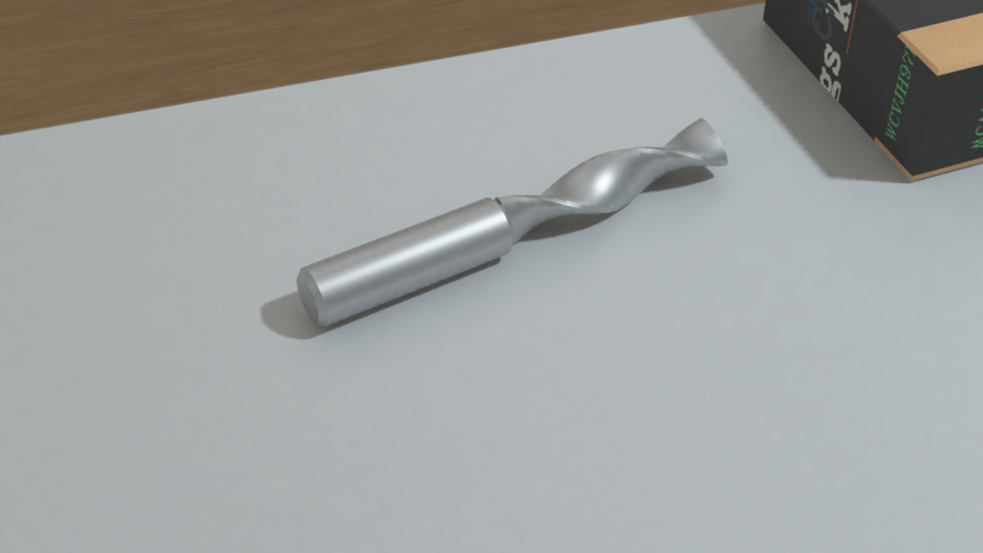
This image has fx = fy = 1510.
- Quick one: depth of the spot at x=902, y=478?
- The depth is 11 inches.
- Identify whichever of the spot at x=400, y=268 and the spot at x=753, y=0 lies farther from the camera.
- The spot at x=753, y=0 is further.
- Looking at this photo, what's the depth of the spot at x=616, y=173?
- It's 13 inches away.
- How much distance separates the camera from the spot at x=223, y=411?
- Around 11 inches.
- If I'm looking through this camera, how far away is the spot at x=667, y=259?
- Approximately 13 inches.
